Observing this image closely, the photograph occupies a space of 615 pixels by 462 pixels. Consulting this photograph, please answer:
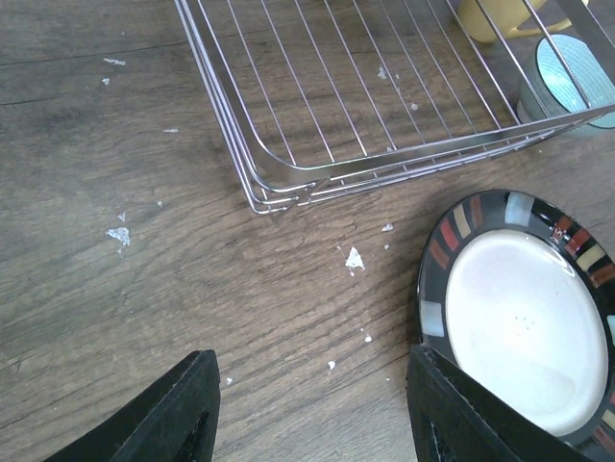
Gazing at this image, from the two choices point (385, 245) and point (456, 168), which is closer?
point (385, 245)

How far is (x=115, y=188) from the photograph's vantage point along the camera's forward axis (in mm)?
251

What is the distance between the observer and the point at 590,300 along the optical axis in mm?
324

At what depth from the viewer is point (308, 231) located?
0.926 feet

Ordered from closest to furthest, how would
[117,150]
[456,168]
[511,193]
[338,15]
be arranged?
1. [117,150]
2. [511,193]
3. [456,168]
4. [338,15]

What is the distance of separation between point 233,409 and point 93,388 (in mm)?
79

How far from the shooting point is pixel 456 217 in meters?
0.295

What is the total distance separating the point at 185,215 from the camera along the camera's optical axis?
0.259m

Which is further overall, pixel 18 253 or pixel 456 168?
pixel 456 168

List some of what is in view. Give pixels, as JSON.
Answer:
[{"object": "mint-green bowl", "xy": [566, 80]}]

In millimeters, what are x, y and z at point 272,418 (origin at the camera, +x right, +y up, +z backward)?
(-24, -113, -231)

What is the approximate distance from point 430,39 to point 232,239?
1.037ft

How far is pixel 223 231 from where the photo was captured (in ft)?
0.862

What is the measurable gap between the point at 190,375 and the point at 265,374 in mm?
174

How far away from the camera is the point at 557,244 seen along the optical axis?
0.331m

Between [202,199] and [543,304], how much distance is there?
288 millimetres

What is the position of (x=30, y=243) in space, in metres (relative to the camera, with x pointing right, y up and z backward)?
(-0.169, -0.005, -0.224)

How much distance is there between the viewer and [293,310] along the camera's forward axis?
259 millimetres
